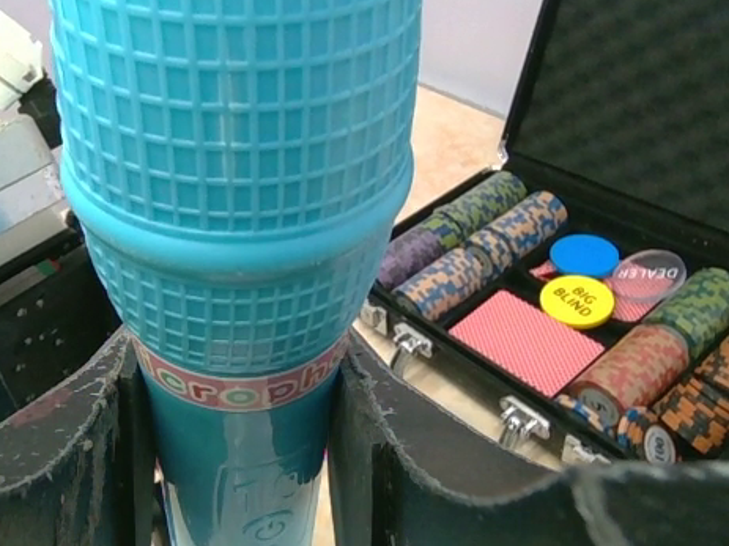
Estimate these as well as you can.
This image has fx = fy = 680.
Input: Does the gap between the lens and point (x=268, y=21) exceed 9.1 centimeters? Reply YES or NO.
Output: NO
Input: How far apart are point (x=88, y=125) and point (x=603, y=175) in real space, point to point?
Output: Just about 59.0 centimeters.
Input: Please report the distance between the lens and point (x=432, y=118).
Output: Its depth is about 81.0 centimeters.
